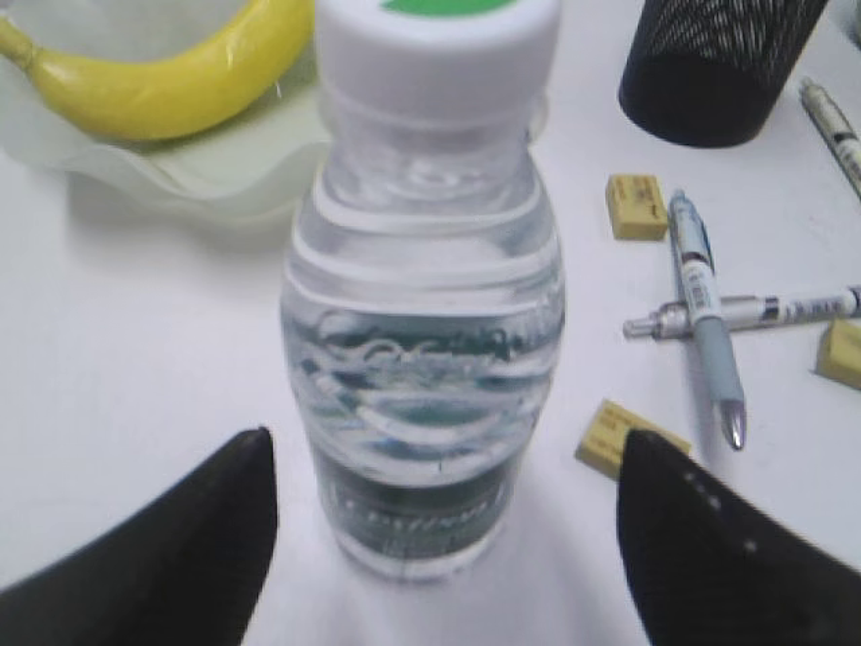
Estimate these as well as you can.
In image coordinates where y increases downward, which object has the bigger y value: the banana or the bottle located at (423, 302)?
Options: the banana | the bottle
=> the bottle
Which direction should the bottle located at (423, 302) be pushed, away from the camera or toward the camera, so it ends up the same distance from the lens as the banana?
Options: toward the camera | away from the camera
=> away from the camera
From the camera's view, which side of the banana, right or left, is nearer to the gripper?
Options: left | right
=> right
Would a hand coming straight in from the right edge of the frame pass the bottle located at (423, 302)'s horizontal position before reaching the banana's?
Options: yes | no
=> yes
